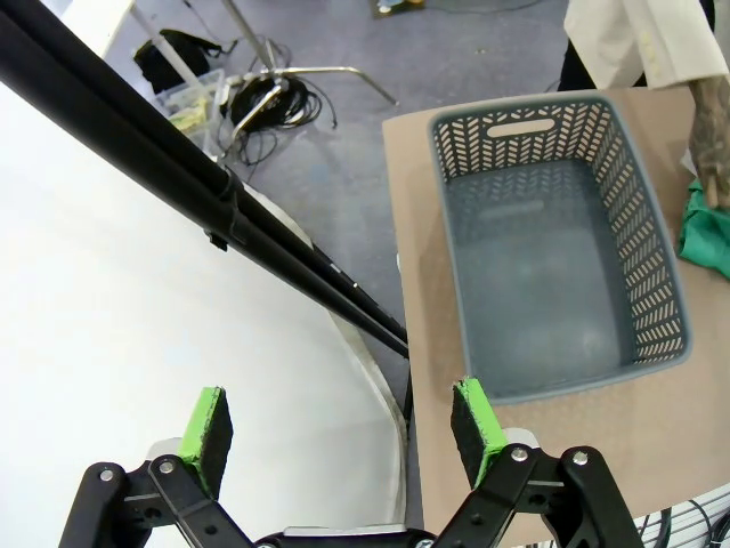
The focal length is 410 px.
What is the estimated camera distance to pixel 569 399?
42.1 cm

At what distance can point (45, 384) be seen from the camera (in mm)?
289

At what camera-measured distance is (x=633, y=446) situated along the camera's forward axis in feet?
1.245

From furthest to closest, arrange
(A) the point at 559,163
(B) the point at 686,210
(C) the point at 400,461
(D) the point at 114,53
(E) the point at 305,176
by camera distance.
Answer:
(D) the point at 114,53 → (E) the point at 305,176 → (C) the point at 400,461 → (A) the point at 559,163 → (B) the point at 686,210

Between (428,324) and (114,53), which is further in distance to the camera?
(114,53)

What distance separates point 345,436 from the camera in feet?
2.861

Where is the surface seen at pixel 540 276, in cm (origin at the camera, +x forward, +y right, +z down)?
(46.5, 22.0, -0.6)

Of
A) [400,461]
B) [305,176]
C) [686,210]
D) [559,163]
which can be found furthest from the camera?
[305,176]

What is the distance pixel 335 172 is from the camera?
64.68 inches

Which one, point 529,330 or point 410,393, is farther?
point 410,393

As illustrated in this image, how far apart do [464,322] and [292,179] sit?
146.4cm

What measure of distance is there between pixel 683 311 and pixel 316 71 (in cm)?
162.0

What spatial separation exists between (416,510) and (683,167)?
125.4 cm

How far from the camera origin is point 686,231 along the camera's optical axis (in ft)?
1.306

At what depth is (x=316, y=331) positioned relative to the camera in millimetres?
1159

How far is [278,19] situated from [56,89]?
240.3cm

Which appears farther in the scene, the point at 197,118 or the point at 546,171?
the point at 197,118

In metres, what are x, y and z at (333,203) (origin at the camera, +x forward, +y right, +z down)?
(1.606, -0.092, -0.305)

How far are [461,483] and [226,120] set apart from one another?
1.936 m

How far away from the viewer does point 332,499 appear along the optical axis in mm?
727

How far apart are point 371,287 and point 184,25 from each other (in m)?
2.325

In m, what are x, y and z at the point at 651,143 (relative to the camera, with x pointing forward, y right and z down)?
(0.465, 0.423, -0.198)

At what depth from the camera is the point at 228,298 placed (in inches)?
30.32
